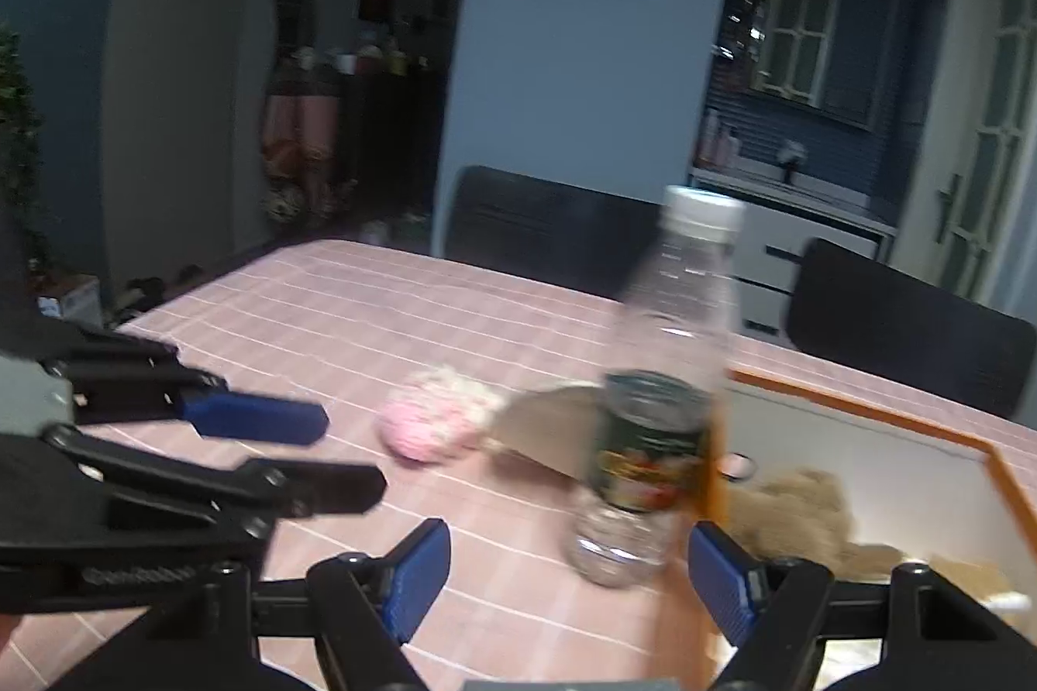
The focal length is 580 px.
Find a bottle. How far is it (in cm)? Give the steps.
Location: (673, 327)
Endpoints: (605, 377), (711, 400)
Span in pixels = √((711 − 605)² + (400 − 377)²) = 108 px
True span ≈ 5.5 cm
Distance = focal length × true span ÷ span in pixels = 580 × 5.5 ÷ 108 = 29.5 cm
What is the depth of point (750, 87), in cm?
215.8
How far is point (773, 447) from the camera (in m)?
0.376
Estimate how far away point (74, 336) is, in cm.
14.4
